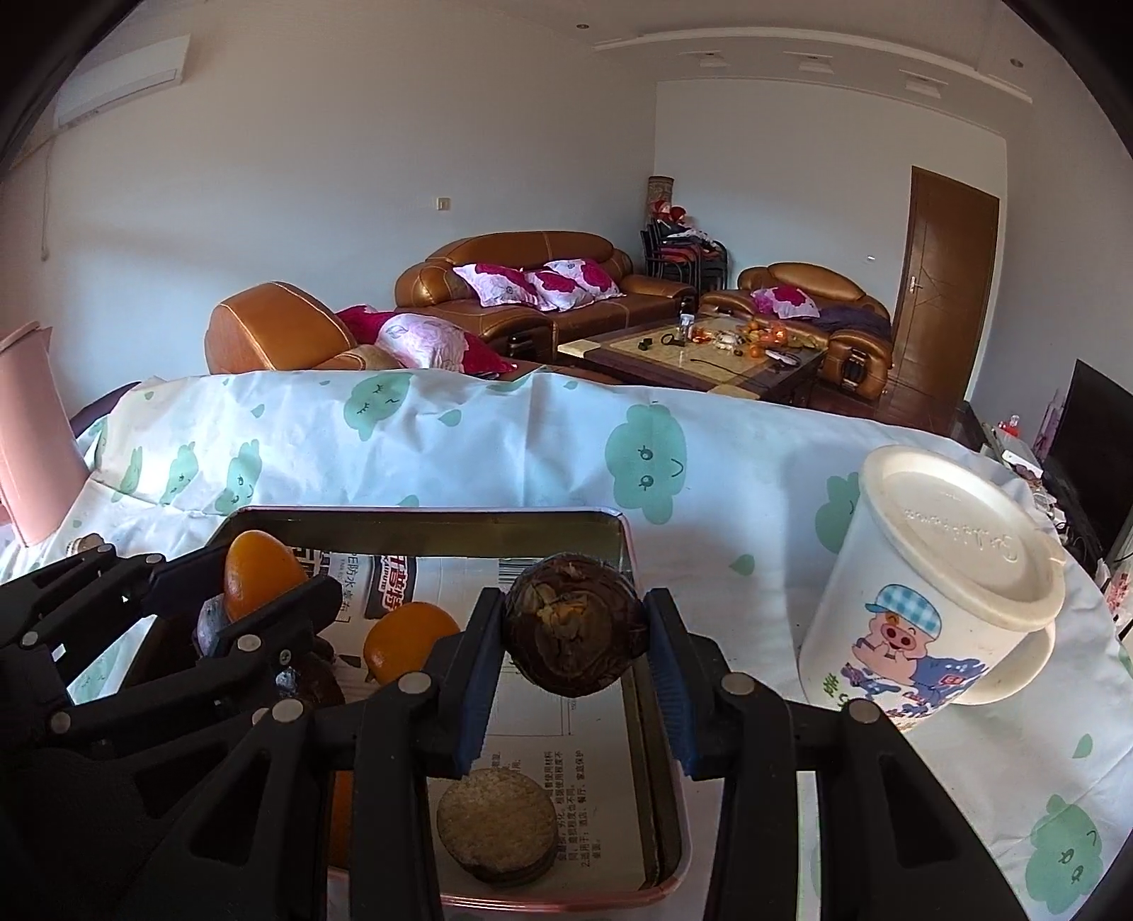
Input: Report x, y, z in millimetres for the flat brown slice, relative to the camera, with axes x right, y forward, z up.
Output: [-20, 91, -90]
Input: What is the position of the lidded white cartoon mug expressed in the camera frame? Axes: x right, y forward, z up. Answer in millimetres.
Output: [101, 86, -28]
